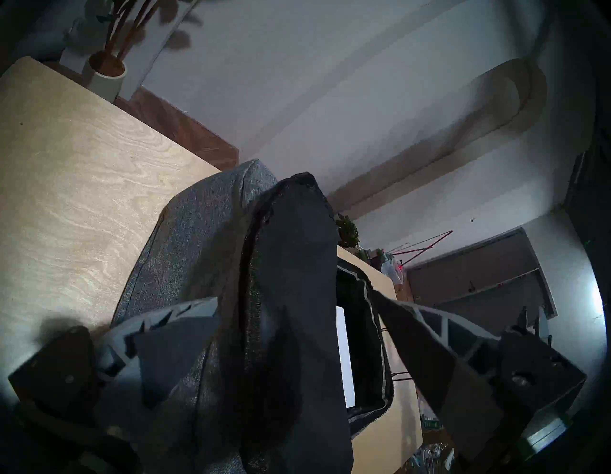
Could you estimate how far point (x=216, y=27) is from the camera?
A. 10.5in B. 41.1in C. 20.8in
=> B. 41.1in
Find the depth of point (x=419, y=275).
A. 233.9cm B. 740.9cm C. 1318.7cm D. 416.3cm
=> D. 416.3cm
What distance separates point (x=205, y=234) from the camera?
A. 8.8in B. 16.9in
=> A. 8.8in
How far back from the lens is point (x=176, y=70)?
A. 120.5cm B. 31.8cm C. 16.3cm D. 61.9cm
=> A. 120.5cm
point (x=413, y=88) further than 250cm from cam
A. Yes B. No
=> B. No
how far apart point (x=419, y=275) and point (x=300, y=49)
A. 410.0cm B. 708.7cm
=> A. 410.0cm
